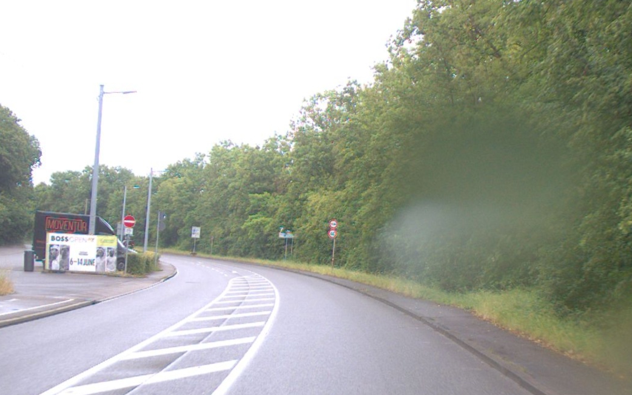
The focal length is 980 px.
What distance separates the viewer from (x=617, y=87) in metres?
16.8

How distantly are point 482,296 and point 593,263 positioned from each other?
30.0 ft

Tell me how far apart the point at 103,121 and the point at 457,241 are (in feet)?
75.8

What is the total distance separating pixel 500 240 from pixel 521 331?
10.6m

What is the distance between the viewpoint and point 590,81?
16.7 m

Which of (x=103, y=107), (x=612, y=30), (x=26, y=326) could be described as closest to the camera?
(x=612, y=30)

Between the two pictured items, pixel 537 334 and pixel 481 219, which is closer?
pixel 537 334

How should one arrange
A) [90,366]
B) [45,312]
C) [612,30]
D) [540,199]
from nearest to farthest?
[90,366] → [612,30] → [45,312] → [540,199]

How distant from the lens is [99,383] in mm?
11626

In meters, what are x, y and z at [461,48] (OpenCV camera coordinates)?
(6.51, -6.35, 43.79)

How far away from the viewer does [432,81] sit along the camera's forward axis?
4860 centimetres

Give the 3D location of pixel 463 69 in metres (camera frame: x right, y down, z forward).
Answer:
(6.04, -4.97, 40.06)

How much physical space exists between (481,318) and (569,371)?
399 inches

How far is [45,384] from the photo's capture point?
38.2 ft

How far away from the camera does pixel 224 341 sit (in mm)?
17700

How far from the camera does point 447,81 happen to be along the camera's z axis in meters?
49.4

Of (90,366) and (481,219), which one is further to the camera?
(481,219)

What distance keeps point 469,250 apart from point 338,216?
45.7 metres

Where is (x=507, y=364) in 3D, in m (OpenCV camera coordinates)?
(2.65, 2.19, 13.28)

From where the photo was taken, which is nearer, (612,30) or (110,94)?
(612,30)

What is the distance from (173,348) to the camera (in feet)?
53.6

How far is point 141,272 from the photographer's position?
52476 mm

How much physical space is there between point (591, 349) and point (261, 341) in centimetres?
612
